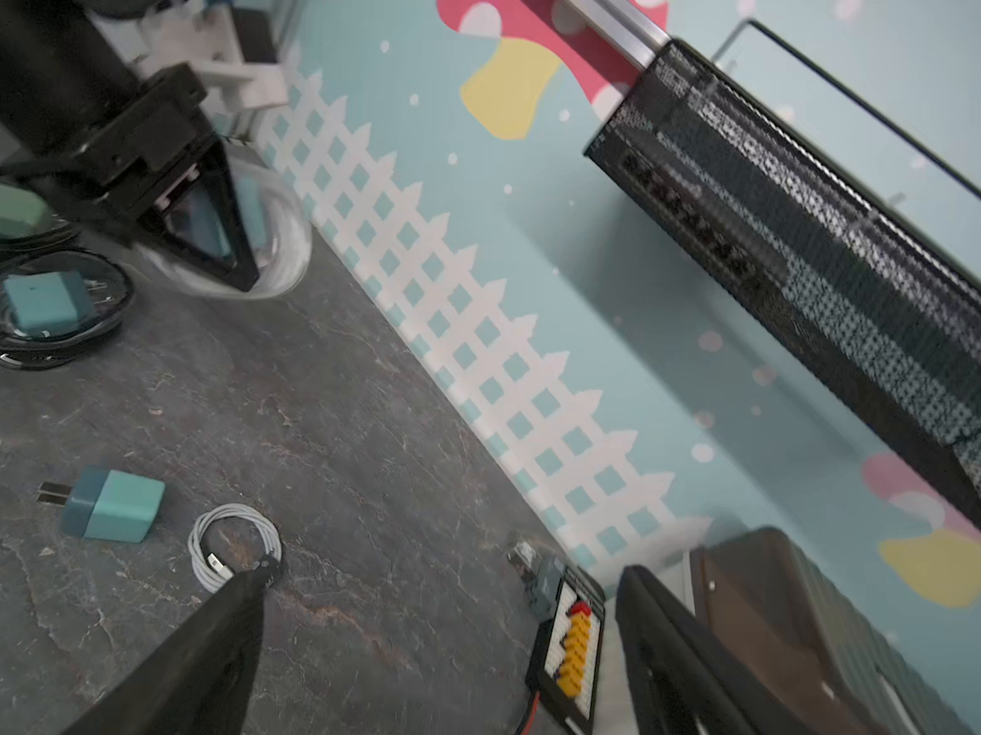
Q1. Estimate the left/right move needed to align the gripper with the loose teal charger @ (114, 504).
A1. From here, 0.194 m left.

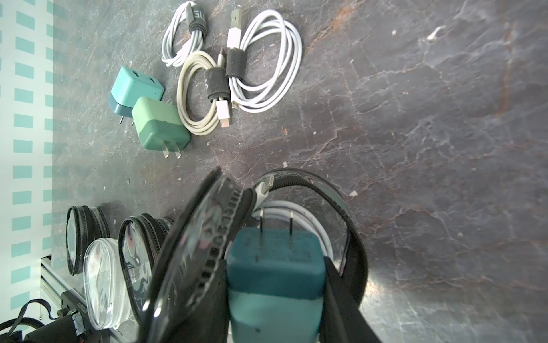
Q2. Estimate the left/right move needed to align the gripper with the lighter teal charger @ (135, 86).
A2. From here, 0.146 m left.

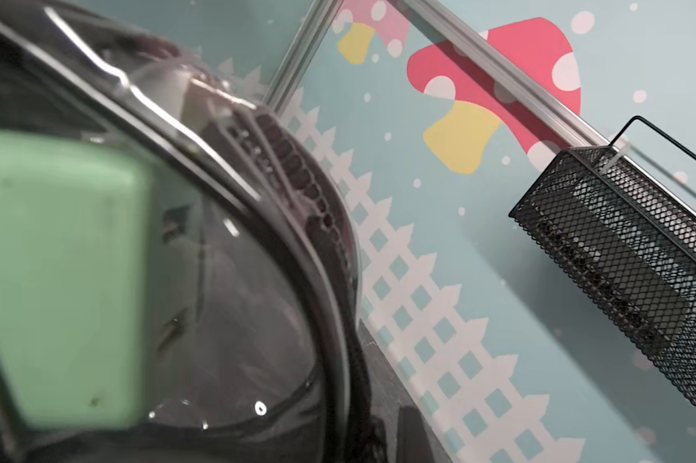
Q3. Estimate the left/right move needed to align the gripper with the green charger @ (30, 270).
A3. From here, 0.048 m left.

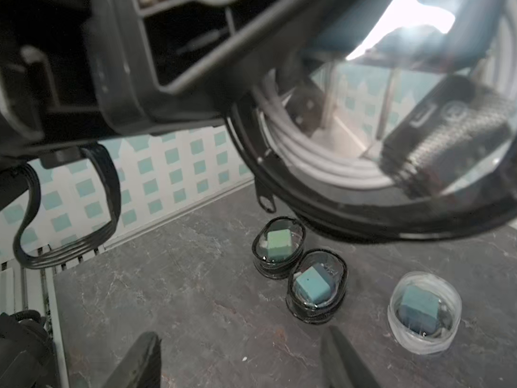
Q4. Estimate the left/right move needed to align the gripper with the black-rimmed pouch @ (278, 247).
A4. From here, 0.068 m right.

